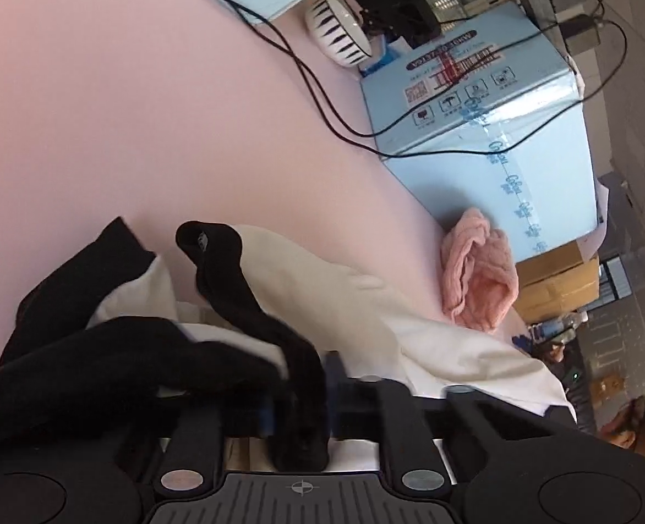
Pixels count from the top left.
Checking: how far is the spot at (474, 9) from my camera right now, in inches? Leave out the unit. 122.8
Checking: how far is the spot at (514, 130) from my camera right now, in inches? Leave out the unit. 18.1
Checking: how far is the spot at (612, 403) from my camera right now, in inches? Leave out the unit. 176.9
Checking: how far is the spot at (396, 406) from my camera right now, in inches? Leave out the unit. 3.5
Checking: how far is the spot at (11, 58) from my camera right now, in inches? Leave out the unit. 5.4
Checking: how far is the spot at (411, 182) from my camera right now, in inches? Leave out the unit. 21.6
